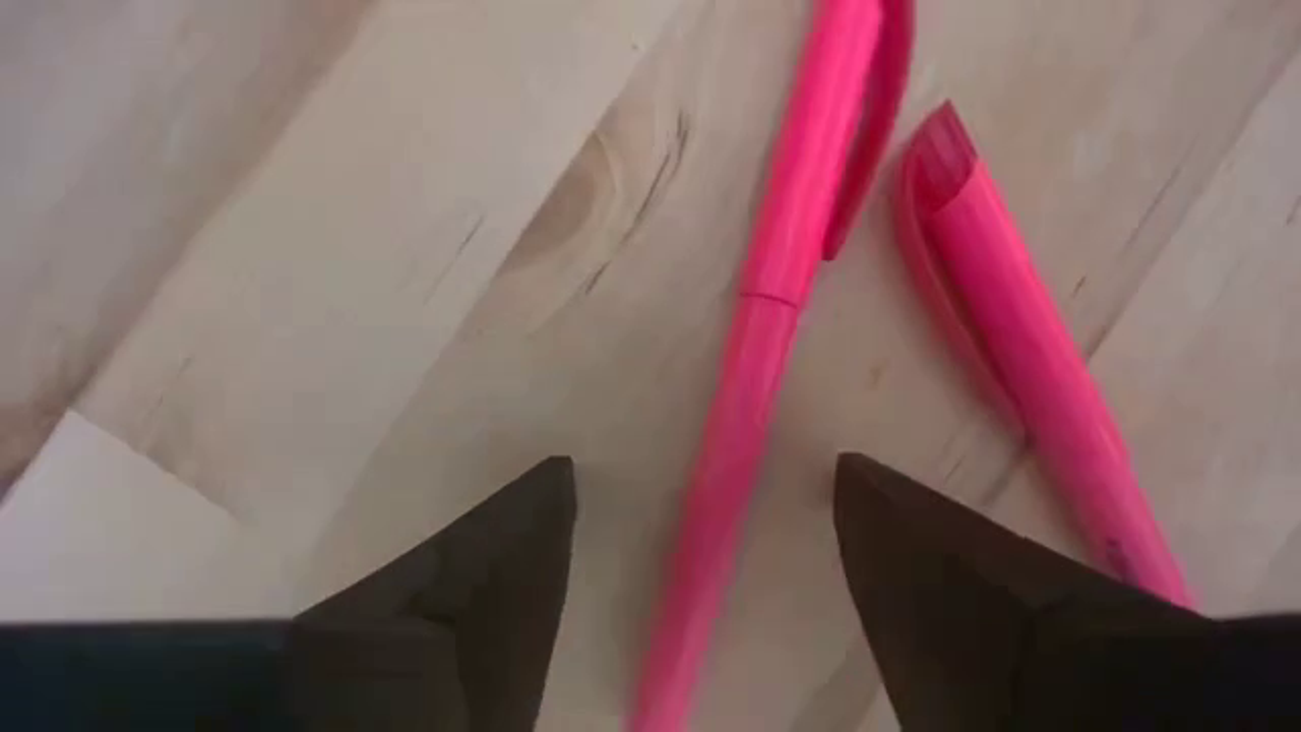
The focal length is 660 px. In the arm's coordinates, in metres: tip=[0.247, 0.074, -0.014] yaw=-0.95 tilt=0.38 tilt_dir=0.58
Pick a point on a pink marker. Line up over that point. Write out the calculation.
Pink marker: pixel (757, 387)
Where the gripper would land: (708, 482)
Offset right in the image ~ 0.008 m
Offset up in the image ~ 0.016 m
Image right, in the arm's axes = (cos(yaw), sin(yaw)) = (cos(-0.95), sin(-0.95)) = (0.582, -0.813)
Image up, in the arm's axes = (-sin(yaw), cos(yaw)) = (0.813, 0.582)
Move = offset right * image right + offset up * image up = 0.008 * (0.582, -0.813) + 0.016 * (0.813, 0.582) = (0.018, 0.003) m
Target = tip + move = (0.247, 0.074) + (0.018, 0.003) = (0.265, 0.077) m
Distance to move = sqrt(0.018**2 + 0.003**2) = 0.018 m
Lined up before the move (within 0.02 m)? 0.018 < 0.02, so yes
